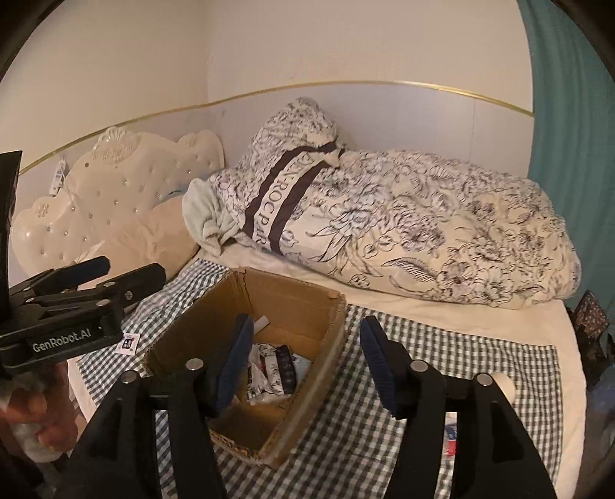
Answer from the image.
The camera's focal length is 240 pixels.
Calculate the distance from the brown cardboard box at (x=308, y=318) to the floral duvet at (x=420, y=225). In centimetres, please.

34.0 cm

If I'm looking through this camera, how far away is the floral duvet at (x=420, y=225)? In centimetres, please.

51.8 cm

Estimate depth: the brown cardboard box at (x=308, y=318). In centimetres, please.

42.9 cm

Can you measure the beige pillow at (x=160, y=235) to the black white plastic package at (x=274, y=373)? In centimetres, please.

59.6 cm

